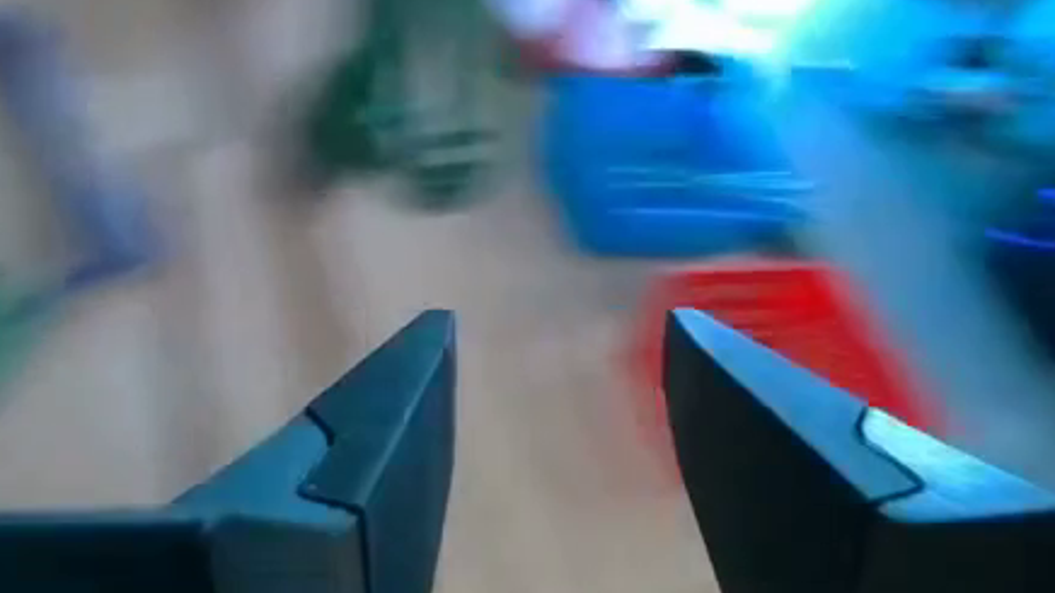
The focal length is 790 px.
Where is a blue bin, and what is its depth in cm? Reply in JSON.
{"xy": [671, 182], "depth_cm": 50.3}
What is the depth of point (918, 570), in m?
0.053
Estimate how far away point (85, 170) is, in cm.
35.1
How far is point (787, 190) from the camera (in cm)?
51.3
